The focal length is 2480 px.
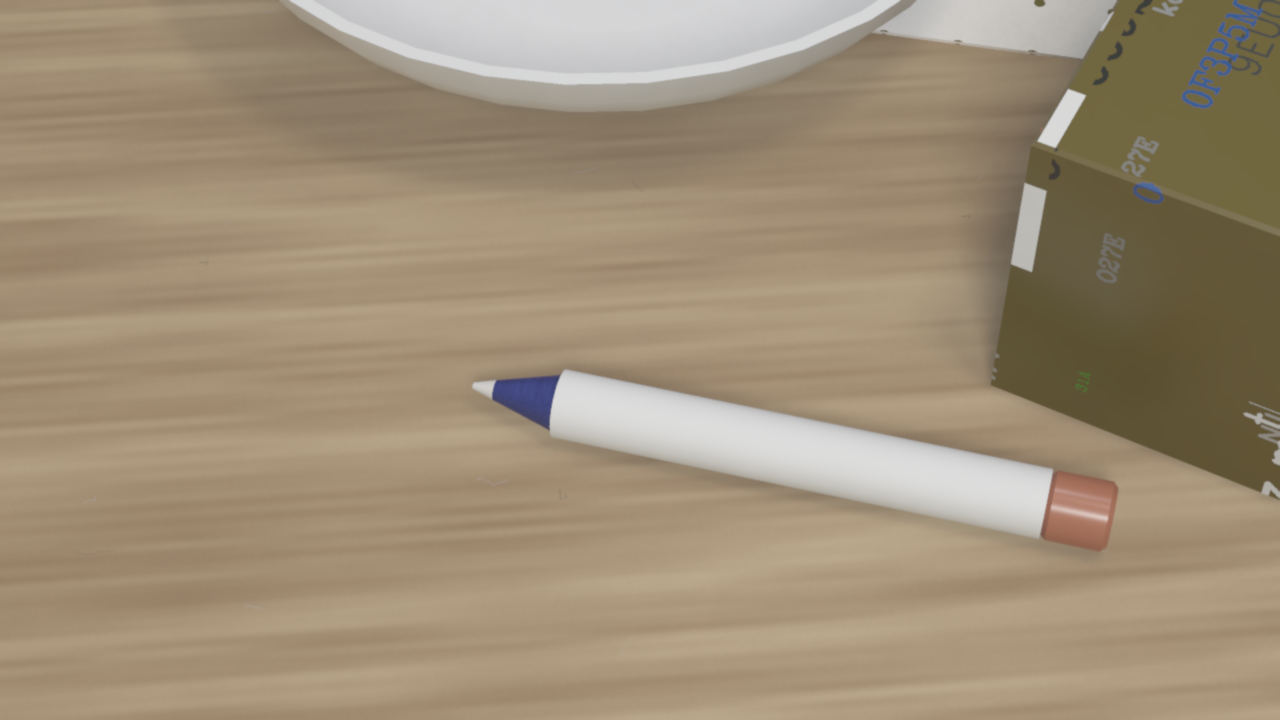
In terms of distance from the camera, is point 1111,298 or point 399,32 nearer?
point 1111,298

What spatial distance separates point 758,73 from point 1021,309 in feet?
0.24

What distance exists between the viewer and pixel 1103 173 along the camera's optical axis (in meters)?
0.44

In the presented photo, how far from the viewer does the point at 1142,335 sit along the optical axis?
46.2cm

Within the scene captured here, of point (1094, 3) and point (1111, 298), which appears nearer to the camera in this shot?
point (1111, 298)

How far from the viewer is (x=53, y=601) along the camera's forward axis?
46.6 centimetres

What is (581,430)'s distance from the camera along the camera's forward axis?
0.48 metres

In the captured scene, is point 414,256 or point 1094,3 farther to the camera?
point 1094,3

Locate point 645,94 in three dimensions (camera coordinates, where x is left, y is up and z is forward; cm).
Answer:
(-0.1, 5.3, 49.3)

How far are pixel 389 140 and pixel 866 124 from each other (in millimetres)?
104

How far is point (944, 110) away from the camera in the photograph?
0.54 meters

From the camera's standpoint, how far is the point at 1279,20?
45.8 centimetres

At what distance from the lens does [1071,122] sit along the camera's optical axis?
44.2 cm

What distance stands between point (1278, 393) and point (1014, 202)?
9.0 cm

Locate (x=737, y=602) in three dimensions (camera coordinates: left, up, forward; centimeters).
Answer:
(-1.8, -4.6, 46.5)

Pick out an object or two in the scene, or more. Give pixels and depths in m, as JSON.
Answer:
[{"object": "marker", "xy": [816, 456], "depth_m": 0.470}]

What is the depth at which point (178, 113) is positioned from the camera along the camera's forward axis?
0.55 metres

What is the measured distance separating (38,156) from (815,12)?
0.17 metres
